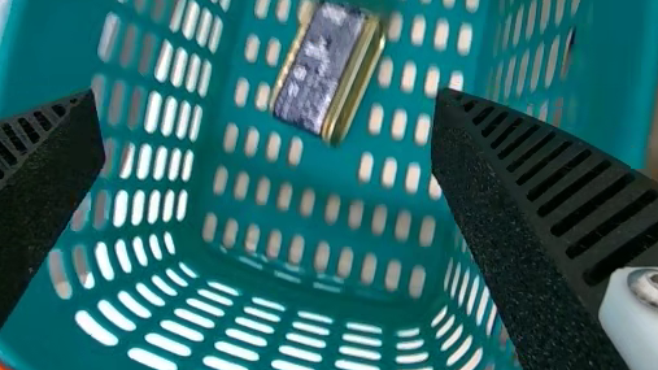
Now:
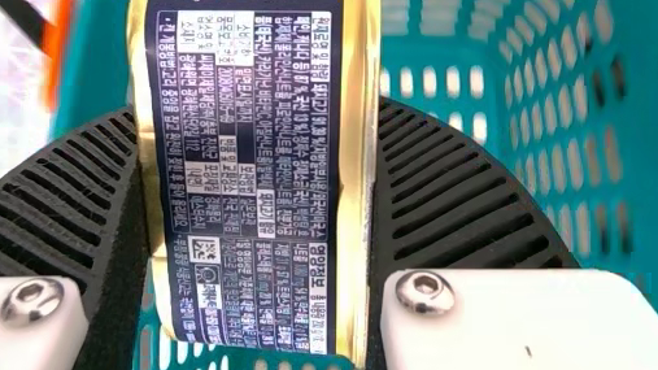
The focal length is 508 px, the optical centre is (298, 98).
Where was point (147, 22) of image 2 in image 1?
moved
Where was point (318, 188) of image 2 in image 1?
moved
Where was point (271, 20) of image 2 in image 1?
moved
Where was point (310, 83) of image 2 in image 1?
moved
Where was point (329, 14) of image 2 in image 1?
moved
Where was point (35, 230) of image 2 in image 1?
on the gripper
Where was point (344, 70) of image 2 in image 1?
moved
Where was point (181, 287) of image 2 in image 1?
moved
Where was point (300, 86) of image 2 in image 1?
moved
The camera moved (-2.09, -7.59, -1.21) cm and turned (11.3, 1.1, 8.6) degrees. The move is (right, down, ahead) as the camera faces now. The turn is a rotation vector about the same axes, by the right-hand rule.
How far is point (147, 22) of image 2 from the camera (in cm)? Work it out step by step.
Match in image 1: it moved, so can't triangulate
Depth ≈ 9.8 cm
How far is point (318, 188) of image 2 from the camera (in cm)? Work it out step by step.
Match in image 1: it moved, so can't triangulate
Depth ≈ 10.1 cm
